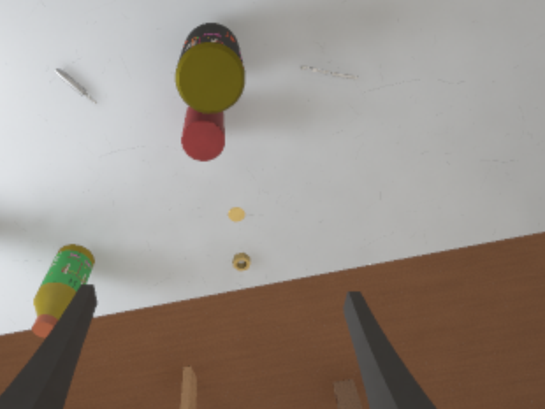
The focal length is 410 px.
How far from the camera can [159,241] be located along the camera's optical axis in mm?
613

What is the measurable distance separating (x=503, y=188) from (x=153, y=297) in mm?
560

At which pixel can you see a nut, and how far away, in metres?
[241, 265], 0.648 metres

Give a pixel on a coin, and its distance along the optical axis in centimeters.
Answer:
[236,215], 60.2 centimeters

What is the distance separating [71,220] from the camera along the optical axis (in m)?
0.575

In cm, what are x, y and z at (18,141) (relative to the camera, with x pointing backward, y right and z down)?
(-50.2, -33.5, -8.4)

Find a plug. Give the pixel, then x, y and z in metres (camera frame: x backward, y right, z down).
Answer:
(72, 85), at (-0.467, -0.240, -0.144)

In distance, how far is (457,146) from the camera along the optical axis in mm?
588

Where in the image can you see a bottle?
(60, 285)

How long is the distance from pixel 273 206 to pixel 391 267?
3.652ft

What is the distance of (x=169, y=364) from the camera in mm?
1772

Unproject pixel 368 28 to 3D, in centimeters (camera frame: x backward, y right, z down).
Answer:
(-49.2, 10.7, -20.1)

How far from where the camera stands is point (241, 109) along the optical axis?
0.521 metres

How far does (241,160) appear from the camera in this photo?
55.9 centimetres

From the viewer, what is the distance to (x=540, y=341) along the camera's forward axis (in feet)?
6.309

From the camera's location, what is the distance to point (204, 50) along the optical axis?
0.362 m

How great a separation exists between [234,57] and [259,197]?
25.5cm

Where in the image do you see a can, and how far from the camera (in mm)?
(210, 69), 372 mm

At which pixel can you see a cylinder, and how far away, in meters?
(203, 134), 0.444 meters
